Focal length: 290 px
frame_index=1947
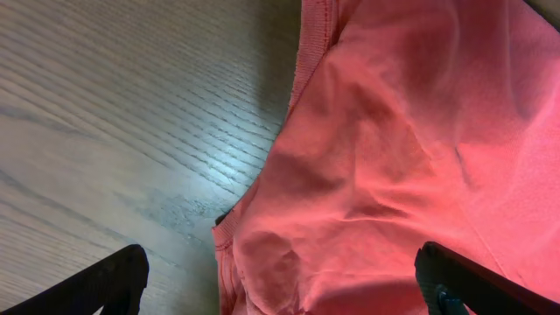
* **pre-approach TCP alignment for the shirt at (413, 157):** right by 7.4 centimetres, up by 0.3 centimetres
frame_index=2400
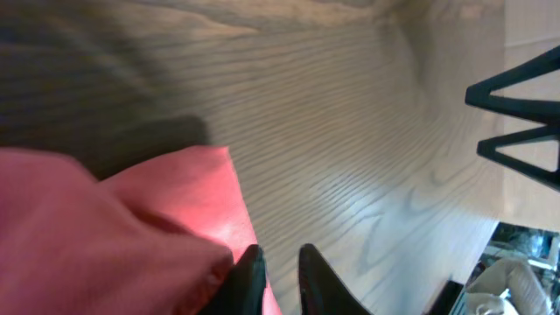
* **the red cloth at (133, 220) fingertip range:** 7.0 centimetres
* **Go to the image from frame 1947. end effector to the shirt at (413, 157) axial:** 7.1 centimetres
